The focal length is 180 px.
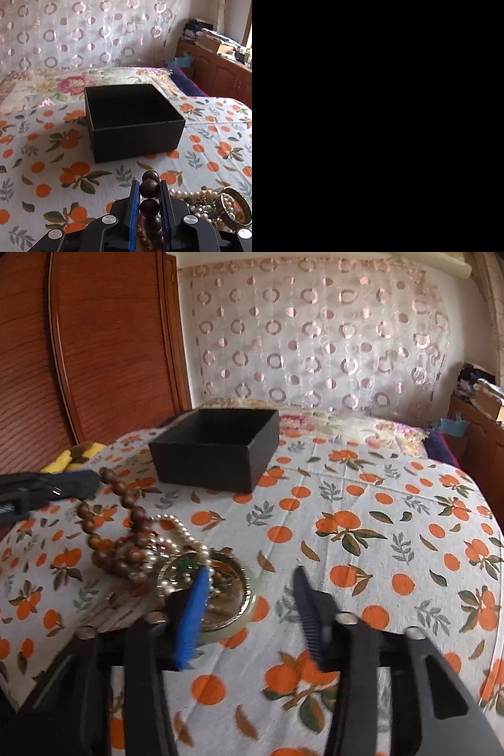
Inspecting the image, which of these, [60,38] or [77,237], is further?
[60,38]

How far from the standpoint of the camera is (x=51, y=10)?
1.513 meters

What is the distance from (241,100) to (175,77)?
0.635 m

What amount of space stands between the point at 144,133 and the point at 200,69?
73.43 inches

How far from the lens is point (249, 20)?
1350 millimetres

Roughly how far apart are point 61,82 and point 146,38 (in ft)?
4.386

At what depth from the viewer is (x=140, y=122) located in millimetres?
312

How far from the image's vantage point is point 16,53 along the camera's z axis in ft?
5.416

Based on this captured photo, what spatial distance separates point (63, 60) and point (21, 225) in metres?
2.064

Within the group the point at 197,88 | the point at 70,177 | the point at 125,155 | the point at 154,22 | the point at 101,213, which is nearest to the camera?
the point at 101,213

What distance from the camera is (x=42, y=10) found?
147.5cm

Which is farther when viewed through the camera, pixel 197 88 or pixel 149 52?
pixel 149 52

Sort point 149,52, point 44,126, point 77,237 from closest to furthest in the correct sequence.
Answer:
1. point 77,237
2. point 44,126
3. point 149,52

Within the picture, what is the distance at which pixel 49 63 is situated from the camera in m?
1.864

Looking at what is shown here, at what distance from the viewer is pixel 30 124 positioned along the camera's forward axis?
30.1 centimetres

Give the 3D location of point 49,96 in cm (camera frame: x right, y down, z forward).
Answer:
(-45.8, -18.0, 96.9)

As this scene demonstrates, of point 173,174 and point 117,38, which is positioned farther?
point 117,38

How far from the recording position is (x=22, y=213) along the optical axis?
0.534 ft

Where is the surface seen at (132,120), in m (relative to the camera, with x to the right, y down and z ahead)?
(0.012, -0.010, 0.316)

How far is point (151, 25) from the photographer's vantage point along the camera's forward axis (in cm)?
189.2

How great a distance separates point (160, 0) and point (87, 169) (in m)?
2.210

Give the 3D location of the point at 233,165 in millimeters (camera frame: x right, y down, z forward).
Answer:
(175, 63, 243)

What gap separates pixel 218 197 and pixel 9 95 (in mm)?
1114
